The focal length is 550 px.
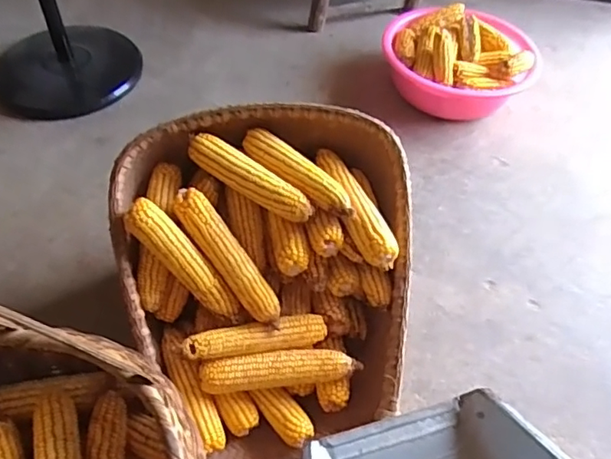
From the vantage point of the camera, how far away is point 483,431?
2.557ft

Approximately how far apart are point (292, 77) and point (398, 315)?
826mm

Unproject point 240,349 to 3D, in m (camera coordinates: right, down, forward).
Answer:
(-0.094, 0.173, 0.787)

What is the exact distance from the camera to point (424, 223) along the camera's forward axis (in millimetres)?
1131

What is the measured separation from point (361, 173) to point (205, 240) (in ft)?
0.942

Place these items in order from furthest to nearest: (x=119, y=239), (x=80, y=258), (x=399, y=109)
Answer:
1. (x=399, y=109)
2. (x=80, y=258)
3. (x=119, y=239)

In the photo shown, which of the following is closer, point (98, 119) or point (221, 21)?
point (98, 119)

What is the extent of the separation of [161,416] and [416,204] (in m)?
0.758

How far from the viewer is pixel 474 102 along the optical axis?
127.8 cm

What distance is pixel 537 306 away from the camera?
1.024m

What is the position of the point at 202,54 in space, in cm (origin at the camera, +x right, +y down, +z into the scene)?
(-26.3, -44.8, 138.5)

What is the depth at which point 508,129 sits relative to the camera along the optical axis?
4.354 ft

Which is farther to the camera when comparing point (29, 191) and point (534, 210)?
point (534, 210)

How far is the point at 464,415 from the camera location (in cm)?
79.7

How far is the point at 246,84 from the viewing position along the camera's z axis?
4.523ft

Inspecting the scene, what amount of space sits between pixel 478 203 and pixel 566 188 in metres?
0.218

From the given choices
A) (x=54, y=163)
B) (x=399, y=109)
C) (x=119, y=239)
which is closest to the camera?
(x=119, y=239)

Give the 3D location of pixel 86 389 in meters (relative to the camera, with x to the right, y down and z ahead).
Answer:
(-0.273, 0.199, 0.666)

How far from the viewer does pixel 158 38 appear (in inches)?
55.43

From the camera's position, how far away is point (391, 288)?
826mm

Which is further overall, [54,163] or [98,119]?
[98,119]

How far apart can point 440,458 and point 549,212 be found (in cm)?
64.7

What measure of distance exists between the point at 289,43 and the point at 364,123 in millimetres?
724
